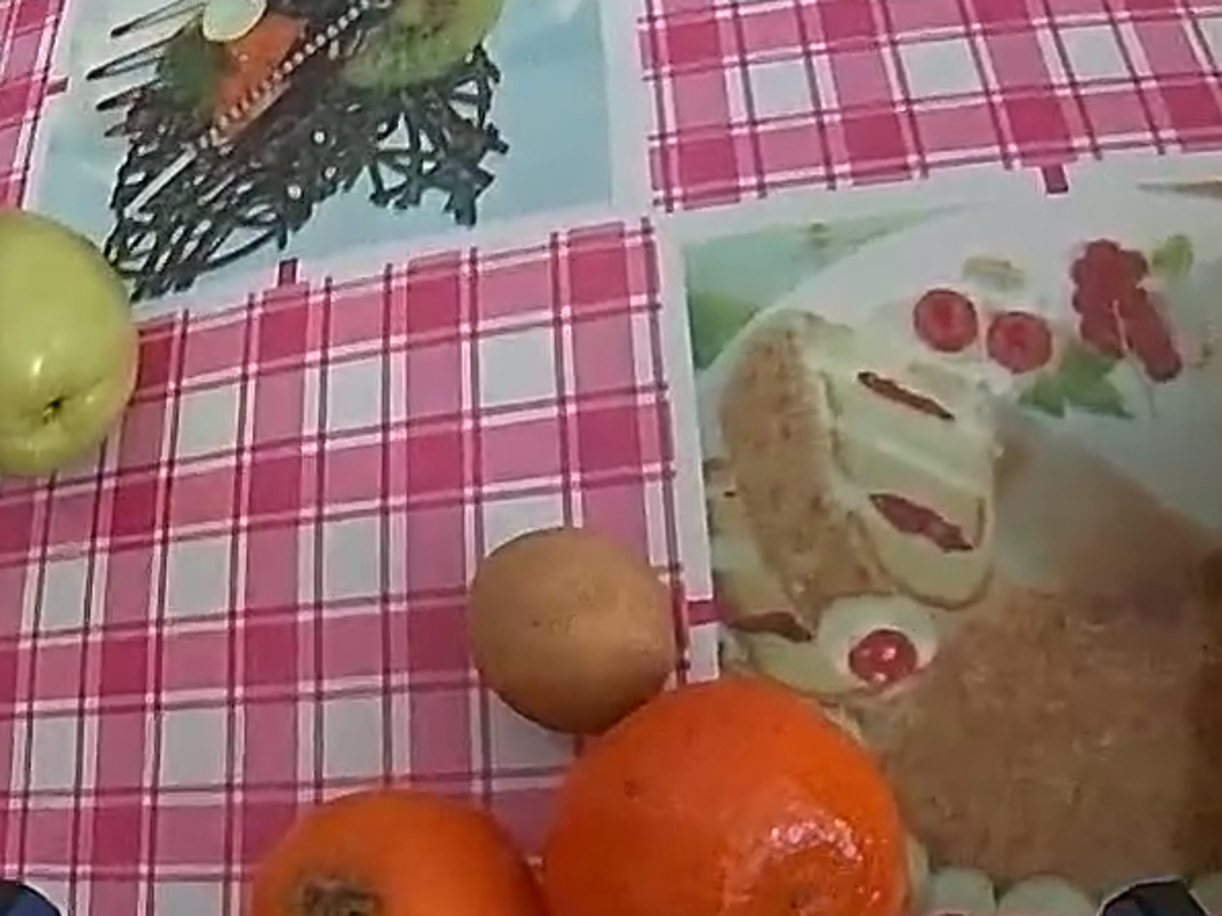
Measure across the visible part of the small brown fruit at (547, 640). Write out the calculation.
Physical size ≈ 2.5 cm
Edge pixels: (483, 681), (657, 571)
Size in the image = √((657 − 483)² + (681 − 571)²) = 206 px
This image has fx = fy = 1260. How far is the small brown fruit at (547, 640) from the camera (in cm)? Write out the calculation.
Distance from the camera = focal length × physical size ÷ size in the image = 1260 × 2.5 ÷ 206 = 15.3 cm
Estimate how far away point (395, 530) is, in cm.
18.3
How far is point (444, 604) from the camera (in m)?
0.177
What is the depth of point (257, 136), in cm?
21.6
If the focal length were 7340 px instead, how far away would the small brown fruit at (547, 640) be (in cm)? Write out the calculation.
Distance from the camera = focal length × physical size ÷ size in the image = 7340 × 2.5 ÷ 206 = 89.1 cm
